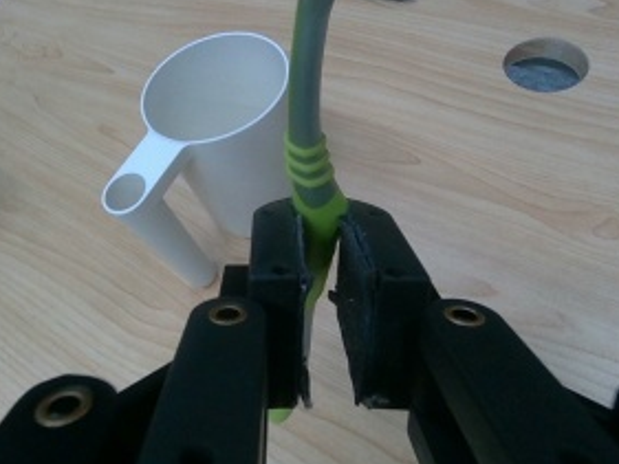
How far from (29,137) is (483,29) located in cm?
36.6

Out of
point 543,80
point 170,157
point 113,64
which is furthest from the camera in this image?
point 113,64

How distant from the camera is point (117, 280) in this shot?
0.297m

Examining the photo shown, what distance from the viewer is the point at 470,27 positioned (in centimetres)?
35.1

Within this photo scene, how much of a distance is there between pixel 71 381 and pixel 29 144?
1.270 ft

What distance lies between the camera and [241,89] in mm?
269

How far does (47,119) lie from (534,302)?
1.264ft

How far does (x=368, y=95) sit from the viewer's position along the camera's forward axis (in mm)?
337

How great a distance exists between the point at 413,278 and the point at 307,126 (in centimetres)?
3.3

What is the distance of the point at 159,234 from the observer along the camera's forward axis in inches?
8.78

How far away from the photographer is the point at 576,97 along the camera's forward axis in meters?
0.307

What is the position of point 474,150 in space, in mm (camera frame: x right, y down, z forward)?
(100, -50, 300)

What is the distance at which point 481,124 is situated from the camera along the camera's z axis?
0.309 metres

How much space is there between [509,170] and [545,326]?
0.309 ft

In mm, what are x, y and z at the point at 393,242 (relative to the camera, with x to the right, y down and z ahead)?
(15, 2, 89)

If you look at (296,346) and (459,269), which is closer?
(296,346)

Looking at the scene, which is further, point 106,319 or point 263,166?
point 106,319

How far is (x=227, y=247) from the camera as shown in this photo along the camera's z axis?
0.971ft

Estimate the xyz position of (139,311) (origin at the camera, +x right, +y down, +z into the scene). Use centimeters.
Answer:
(-10.3, 4.8, 28.4)

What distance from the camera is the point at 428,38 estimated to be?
35.4 centimetres

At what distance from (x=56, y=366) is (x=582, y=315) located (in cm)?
28.8

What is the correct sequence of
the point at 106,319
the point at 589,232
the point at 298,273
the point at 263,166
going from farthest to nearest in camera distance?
the point at 106,319 > the point at 589,232 > the point at 263,166 > the point at 298,273

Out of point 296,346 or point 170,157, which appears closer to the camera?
point 296,346
